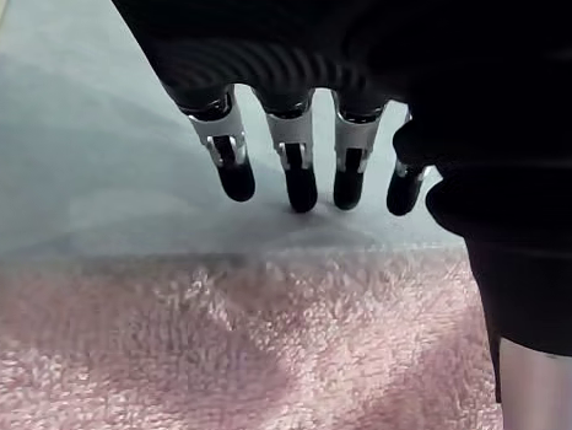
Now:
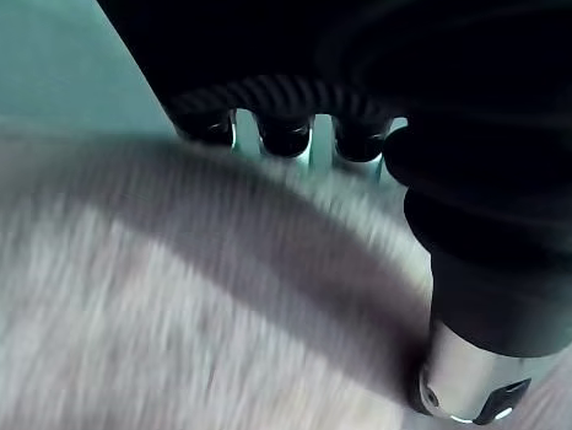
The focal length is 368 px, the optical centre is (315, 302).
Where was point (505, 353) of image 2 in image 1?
on the gripper
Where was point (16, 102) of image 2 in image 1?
out of view
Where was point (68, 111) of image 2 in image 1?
out of view
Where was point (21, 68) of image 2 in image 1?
out of view
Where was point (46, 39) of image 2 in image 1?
out of view
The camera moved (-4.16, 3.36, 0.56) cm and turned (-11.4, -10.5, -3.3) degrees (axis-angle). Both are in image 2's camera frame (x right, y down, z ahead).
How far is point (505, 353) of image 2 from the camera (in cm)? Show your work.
Same point in image 1: it moves with the camera, so can't triangulate
Depth ≈ 8.2 cm
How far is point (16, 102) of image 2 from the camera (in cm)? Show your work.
Same point in image 1: out of view, so can't triangulate
Depth ≈ 12.1 cm
